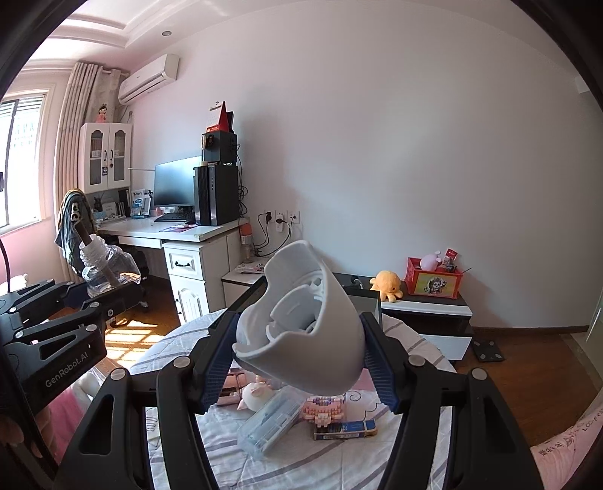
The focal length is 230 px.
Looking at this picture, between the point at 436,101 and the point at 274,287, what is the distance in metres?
1.63

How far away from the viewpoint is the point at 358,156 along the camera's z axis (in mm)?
1295

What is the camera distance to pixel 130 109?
5.473 ft

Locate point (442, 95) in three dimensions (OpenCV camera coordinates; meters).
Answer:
(0.940, -1.054, 0.996)

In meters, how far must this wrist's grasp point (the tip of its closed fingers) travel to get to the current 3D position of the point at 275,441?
0.18

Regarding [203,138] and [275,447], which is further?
[203,138]

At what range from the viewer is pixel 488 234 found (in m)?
1.16

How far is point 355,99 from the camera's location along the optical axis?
118.4cm

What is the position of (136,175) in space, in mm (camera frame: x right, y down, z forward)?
(-1638, -852, 1854)

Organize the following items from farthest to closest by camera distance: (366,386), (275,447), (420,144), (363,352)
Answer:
(420,144), (366,386), (275,447), (363,352)

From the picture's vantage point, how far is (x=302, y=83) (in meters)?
1.23

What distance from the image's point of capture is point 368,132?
4.037ft

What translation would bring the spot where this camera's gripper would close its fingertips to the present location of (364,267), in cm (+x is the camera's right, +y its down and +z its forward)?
(44.2, 2.0, 135.3)

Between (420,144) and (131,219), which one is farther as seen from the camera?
(131,219)

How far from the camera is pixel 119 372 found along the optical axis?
2.32 inches

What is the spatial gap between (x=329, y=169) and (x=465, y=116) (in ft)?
3.40

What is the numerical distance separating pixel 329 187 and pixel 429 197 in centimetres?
63.5

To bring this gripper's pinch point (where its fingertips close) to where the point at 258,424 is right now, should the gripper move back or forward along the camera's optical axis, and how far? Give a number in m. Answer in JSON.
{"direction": "forward", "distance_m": 0.067}

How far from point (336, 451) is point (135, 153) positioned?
268.2 centimetres

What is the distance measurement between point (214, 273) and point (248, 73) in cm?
146.0

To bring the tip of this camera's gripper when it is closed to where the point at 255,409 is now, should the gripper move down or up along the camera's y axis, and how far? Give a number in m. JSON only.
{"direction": "down", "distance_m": 0.148}

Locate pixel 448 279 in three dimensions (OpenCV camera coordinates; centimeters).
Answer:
(88.0, 12.5, 114.4)

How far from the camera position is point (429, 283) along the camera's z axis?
1.18 metres

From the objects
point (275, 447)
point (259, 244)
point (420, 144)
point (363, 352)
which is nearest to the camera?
point (363, 352)

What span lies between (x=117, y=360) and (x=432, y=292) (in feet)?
6.68

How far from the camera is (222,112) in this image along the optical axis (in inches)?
46.96

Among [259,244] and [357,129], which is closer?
[357,129]
